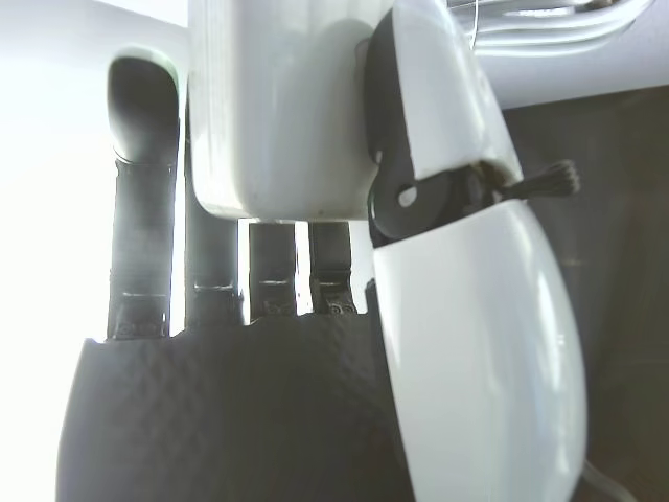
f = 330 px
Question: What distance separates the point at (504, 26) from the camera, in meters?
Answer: 0.199 m

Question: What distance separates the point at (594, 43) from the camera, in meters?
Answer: 0.204 m

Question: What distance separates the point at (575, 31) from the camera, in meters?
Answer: 0.200 m

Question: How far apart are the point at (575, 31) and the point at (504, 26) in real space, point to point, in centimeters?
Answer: 4.7 cm

